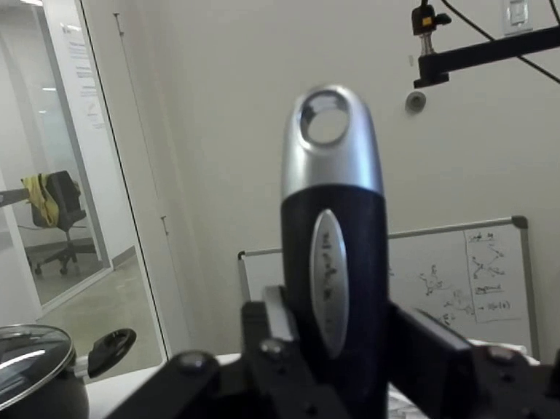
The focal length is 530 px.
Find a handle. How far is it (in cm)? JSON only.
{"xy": [335, 249], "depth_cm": 14.2}
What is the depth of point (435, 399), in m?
0.128
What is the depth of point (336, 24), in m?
1.672
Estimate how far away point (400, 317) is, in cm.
15.0
